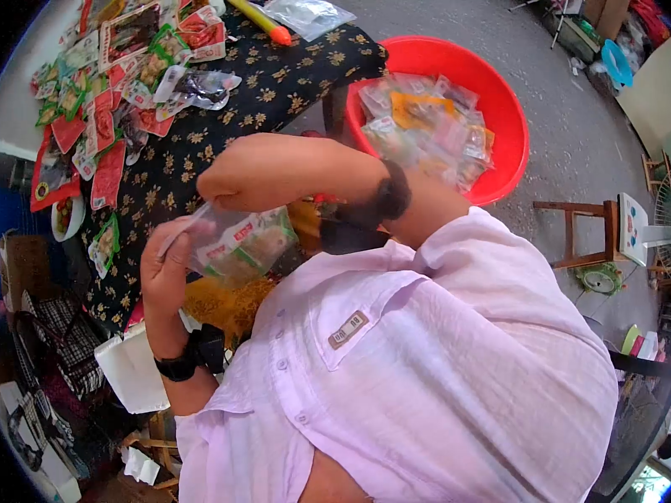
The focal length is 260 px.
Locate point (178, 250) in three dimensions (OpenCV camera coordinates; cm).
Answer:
(-14.1, -0.1, 20.0)

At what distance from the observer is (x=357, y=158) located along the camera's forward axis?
7.45 inches

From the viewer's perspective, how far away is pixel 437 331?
15.7 centimetres

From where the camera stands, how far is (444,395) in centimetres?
12.4

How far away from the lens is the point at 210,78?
34.2cm

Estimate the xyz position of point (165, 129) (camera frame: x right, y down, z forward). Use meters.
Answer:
(-0.316, -0.222, 0.355)

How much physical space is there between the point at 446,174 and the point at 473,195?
11.6 centimetres

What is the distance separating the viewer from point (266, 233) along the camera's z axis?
1.010 ft

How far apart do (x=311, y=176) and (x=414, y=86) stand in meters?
0.876

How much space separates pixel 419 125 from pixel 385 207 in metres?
0.710

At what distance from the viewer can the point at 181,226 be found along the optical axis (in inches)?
7.79

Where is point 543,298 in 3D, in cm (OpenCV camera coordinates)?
(12.9, 3.0, 11.9)

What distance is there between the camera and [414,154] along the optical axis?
0.739 meters

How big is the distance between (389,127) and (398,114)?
0.067 m

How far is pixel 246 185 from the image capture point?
6.95 inches

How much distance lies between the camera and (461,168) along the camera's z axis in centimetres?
77.3

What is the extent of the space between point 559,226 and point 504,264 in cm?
114.3
